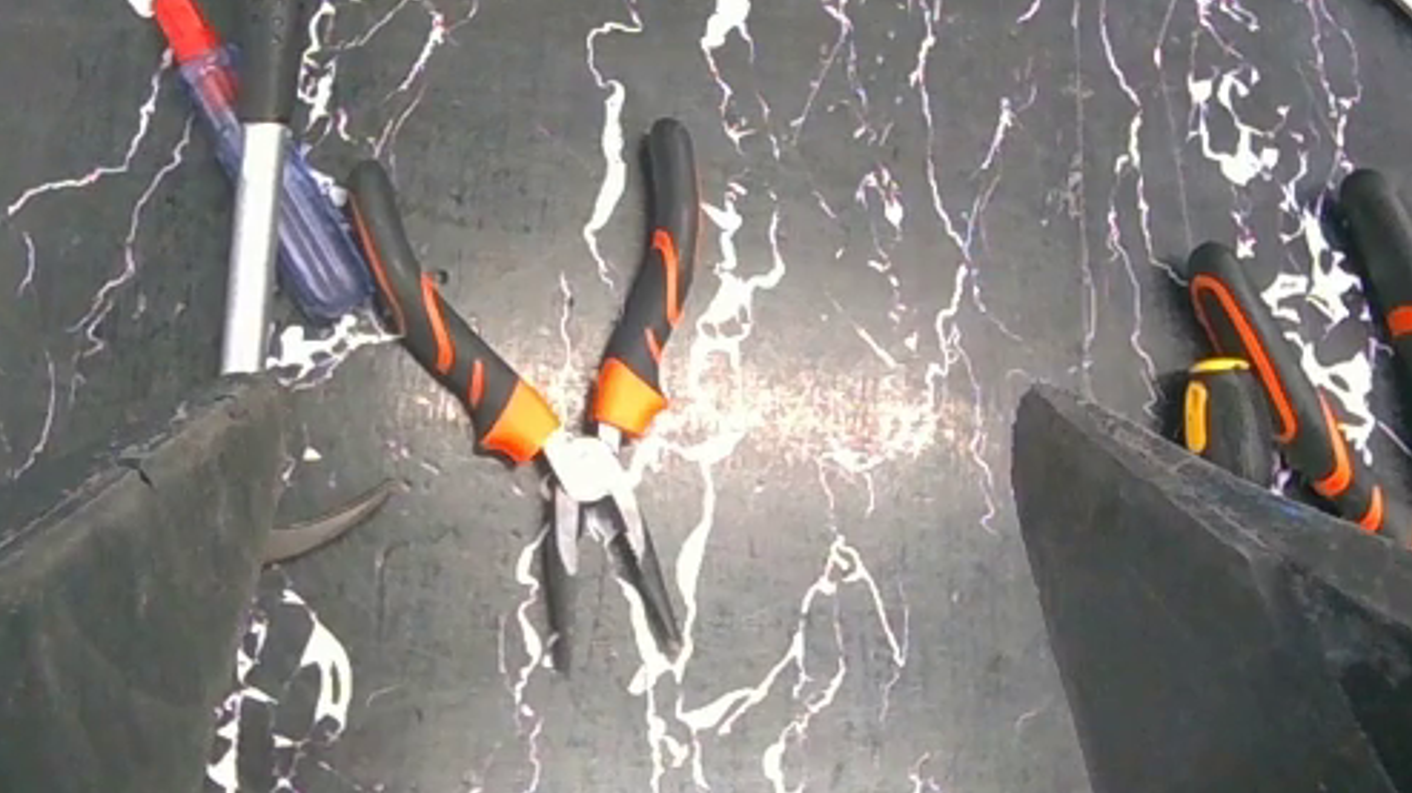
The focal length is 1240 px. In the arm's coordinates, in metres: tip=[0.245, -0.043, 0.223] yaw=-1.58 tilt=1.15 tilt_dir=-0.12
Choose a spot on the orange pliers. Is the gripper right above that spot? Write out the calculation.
Orange pliers: pixel (628, 390)
Going straight down, the gripper lands at: (475, 512)
Offset right in the picture ≈ 0.040 m
Offset up in the picture ≈ 0.033 m
Picture right, in the arm's axes = (cos(yaw), sin(yaw)) = (cos(-1.58), sin(-1.58)) = (-0.009, -1.000)
Picture up, in the arm's axes = (-sin(yaw), cos(yaw)) = (1.000, -0.009)
Move = offset right × picture right + offset up × picture up = 0.040 × (-0.009, -1.000) + 0.033 × (1.000, -0.009) = (0.033, -0.040) m
New position = tip + move = (0.245, -0.043) + (0.033, -0.040) = (0.278, -0.083) m
Length of the move = √(0.033² + (-0.040)²) = 0.052 m
Lined up (within 0.02 m)? 0.052 ≥ 0.02, so no
